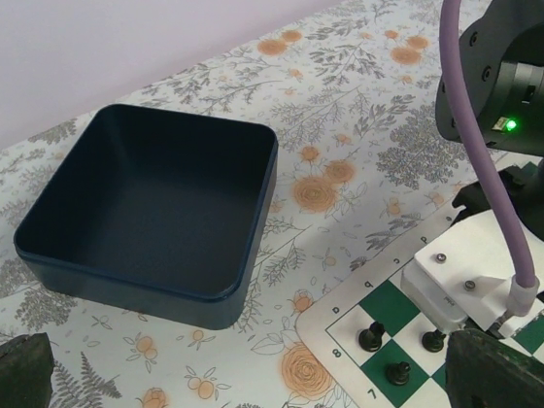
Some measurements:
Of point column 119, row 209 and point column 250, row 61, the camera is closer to point column 119, row 209.
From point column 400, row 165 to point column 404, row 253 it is 11.0 cm.
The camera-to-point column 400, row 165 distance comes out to 45.3 cm.
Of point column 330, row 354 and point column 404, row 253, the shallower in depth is point column 330, row 354.
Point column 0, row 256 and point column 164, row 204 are 15.7 cm apart.
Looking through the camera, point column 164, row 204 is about 41.1 cm away.
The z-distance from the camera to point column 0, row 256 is 36.6 cm.
